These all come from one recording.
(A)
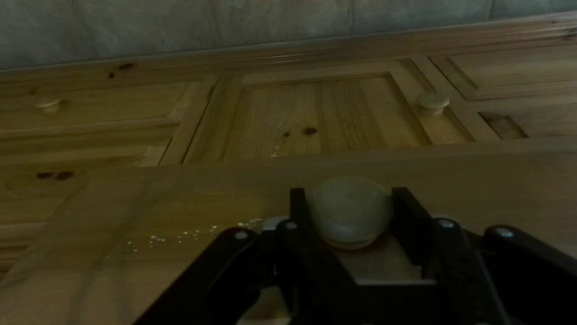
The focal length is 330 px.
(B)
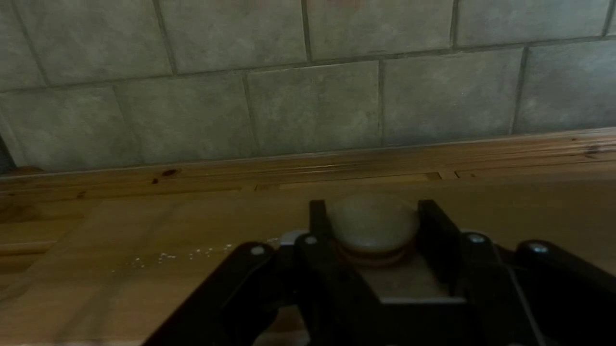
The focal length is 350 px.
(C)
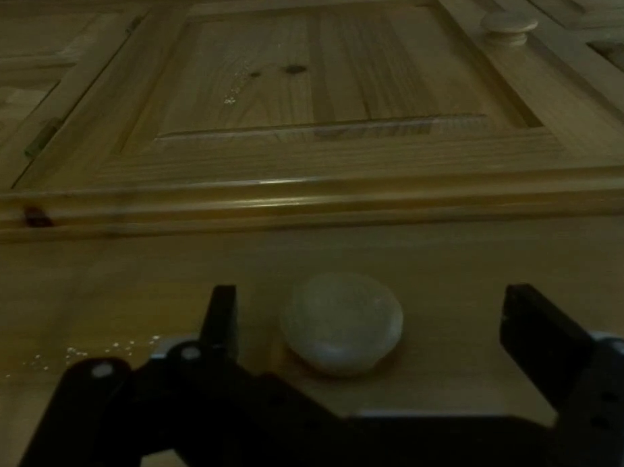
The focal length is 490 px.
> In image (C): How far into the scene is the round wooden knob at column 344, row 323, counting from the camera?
7.0 inches.
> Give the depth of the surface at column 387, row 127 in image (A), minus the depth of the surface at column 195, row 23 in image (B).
-11.4 inches.
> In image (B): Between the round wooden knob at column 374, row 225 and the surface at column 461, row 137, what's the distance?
30.3 inches.
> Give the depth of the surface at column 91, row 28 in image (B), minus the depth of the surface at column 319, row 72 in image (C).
14.0 inches.
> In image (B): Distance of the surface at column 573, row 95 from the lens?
31.3 inches.
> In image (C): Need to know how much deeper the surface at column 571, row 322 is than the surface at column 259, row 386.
1.6 inches.
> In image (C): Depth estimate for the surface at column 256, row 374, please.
7.2 inches.
